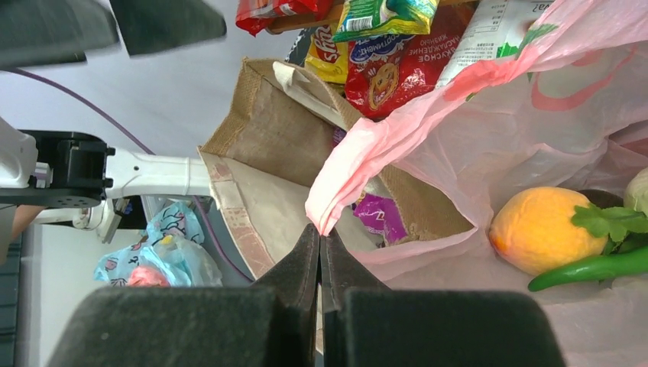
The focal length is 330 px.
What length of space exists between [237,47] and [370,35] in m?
0.440

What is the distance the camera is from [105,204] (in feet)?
4.277

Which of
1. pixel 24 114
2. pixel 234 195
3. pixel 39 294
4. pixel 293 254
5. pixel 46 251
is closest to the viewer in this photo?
pixel 293 254

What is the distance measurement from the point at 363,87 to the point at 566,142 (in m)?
0.287

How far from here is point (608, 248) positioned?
0.800ft

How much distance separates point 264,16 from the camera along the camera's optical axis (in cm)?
44.0

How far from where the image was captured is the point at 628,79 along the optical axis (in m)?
0.234

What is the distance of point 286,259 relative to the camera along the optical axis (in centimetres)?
10.0

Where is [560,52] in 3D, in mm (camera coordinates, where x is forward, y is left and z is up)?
(141, -102, 58)

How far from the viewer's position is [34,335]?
1.905m

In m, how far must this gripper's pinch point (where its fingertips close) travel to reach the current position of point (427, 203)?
0.130

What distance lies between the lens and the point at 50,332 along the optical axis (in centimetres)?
194.6

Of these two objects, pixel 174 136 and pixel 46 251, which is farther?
pixel 46 251

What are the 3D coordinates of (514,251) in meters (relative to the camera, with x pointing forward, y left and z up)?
(0.260, -0.150, -0.051)

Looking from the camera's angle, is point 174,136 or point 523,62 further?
point 174,136

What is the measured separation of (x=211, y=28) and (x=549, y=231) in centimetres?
27.3

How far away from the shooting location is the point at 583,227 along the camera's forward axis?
0.241 m

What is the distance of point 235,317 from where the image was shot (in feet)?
0.104

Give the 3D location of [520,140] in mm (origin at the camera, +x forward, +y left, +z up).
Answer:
(248, -147, 35)

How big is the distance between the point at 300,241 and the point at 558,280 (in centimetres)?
22.9

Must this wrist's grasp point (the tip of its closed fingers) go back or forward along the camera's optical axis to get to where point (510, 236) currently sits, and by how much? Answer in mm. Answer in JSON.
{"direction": "forward", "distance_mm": 110}

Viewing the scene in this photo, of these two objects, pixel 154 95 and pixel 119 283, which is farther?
pixel 119 283

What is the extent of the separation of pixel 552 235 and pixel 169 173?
471 mm

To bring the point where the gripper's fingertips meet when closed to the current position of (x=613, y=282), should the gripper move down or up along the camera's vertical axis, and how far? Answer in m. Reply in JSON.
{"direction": "down", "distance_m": 0.051}

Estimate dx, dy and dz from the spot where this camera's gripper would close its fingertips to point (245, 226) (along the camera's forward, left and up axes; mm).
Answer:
(228, 88, -26)

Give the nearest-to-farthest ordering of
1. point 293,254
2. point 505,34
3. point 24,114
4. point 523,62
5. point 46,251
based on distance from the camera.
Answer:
point 293,254 < point 523,62 < point 505,34 < point 24,114 < point 46,251

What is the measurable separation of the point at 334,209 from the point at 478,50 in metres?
0.312
